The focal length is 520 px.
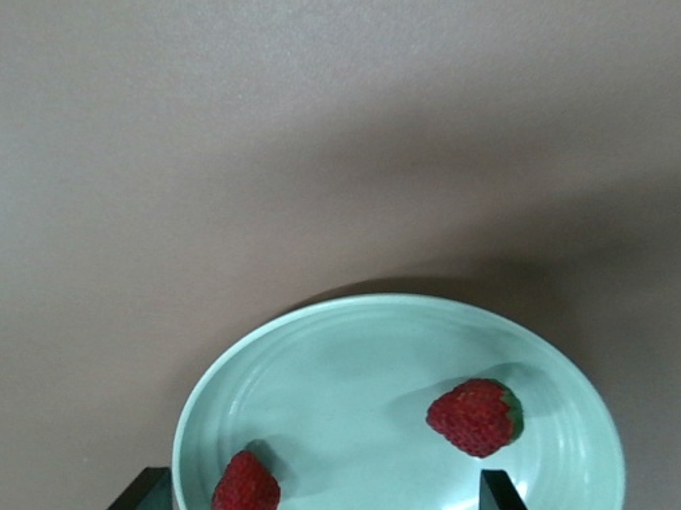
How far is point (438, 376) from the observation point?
0.739 ft

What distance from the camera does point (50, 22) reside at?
19.9 cm

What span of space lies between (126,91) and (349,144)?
0.087 m

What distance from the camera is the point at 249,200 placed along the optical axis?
0.699ft

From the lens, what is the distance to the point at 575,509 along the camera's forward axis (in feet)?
0.747

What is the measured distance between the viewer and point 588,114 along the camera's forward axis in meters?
0.189

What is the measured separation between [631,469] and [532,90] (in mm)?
182

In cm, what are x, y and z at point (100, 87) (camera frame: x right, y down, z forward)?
(-9.1, -6.3, 20.4)

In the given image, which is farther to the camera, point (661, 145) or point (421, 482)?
point (421, 482)

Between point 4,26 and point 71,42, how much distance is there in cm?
2.5

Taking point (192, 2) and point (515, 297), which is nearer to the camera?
point (192, 2)

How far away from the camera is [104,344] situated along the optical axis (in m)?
0.243

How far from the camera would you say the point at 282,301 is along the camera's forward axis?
226 millimetres

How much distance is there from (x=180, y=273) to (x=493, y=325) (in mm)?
133

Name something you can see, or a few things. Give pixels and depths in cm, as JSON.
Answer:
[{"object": "plate", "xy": [331, 360], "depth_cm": 22.9}]

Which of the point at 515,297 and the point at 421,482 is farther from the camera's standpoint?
the point at 421,482

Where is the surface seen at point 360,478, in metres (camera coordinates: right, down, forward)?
(0.010, 0.110, 0.249)

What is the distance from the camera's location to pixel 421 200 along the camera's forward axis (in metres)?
0.206
